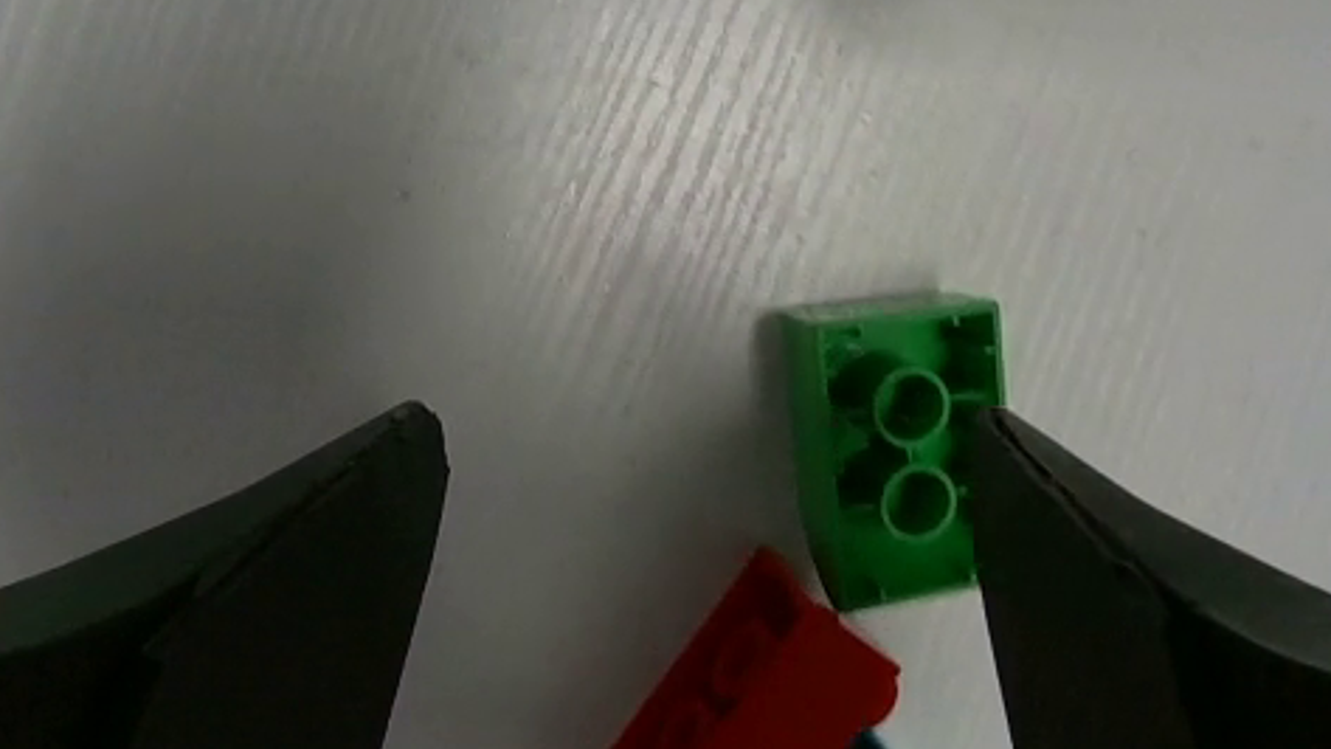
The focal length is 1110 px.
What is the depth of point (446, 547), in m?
0.183
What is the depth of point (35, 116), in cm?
16.3
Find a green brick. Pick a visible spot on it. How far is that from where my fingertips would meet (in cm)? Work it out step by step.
Where the fingertips would meet: pixel (702, 432), depth ≈ 14.9 cm
Green brick: pixel (890, 375), depth ≈ 17.7 cm
Ahead = object depth - fingertip depth = 17.7 - 14.9 = 2.8 cm
Right of the fingertips ≈ 2.9 cm
Down from the fingertips ≈ -0.6 cm
Straight-line distance = sqrt(ahead^2 + right^2 + down^2) = sqrt(2.8^2 + 2.9^2 + (-0.6)^2) = 4.1 cm
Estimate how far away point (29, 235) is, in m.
0.164
